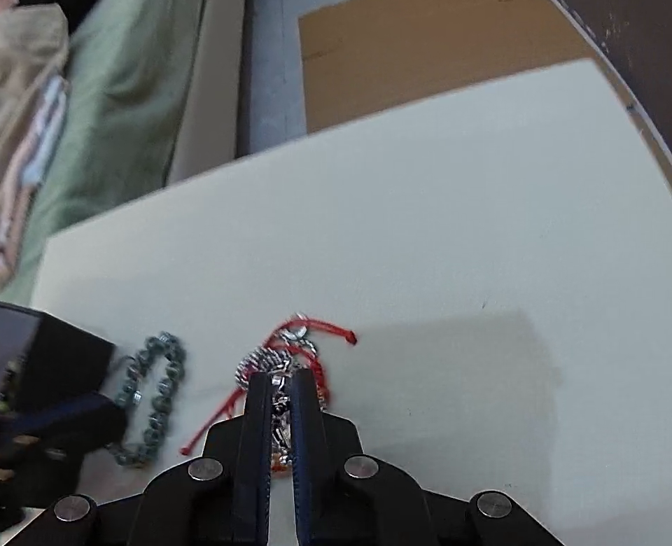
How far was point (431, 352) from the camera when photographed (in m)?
0.176

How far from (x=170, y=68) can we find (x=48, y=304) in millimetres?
519

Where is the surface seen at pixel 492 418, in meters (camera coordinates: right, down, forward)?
(0.062, 0.056, 0.154)

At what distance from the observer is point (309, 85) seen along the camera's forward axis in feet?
3.221

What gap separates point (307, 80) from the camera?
0.995 metres

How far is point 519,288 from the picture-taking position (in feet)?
0.562

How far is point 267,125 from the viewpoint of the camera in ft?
3.202

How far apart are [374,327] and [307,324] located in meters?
0.033

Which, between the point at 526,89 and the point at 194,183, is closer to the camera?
the point at 526,89

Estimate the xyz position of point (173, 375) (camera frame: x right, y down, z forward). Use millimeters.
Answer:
(-86, 56, 216)

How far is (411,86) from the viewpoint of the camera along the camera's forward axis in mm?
859

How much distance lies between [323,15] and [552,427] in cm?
127.1

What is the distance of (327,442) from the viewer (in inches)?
3.75

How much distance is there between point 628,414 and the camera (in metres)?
0.132

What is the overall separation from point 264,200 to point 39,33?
624mm

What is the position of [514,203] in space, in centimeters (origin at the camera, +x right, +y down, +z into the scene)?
(8.4, -3.2, 18.7)

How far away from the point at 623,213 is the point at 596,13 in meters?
0.826

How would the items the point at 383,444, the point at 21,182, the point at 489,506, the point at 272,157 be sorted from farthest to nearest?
the point at 21,182, the point at 272,157, the point at 383,444, the point at 489,506

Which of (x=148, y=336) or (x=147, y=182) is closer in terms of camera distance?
(x=148, y=336)

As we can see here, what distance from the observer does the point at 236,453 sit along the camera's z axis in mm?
89

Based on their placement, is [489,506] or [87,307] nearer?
[489,506]

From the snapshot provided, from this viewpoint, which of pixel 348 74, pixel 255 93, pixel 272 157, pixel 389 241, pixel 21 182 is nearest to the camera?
pixel 389 241

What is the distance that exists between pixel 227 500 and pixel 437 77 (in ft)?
3.053
